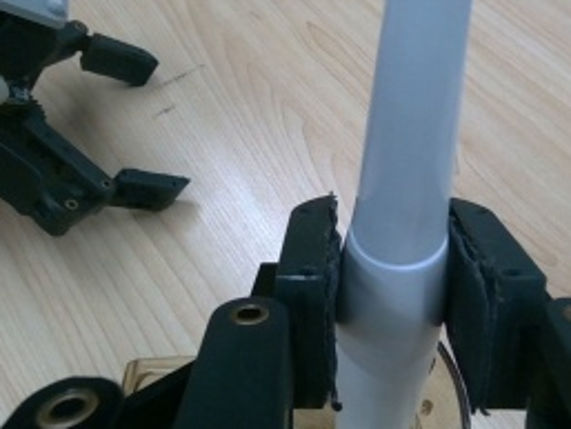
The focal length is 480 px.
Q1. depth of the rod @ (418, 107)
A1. approximately 7.4 cm

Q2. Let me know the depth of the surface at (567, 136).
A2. approximately 27.8 cm

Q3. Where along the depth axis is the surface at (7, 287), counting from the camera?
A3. approximately 27.2 cm

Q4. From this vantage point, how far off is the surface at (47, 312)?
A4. approximately 26.3 cm

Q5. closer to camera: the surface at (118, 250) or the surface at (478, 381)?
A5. the surface at (478, 381)

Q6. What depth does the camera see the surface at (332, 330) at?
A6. approximately 8.1 cm

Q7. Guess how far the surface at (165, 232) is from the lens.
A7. approximately 27.7 cm

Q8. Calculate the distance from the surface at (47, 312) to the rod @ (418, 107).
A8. approximately 24.5 cm

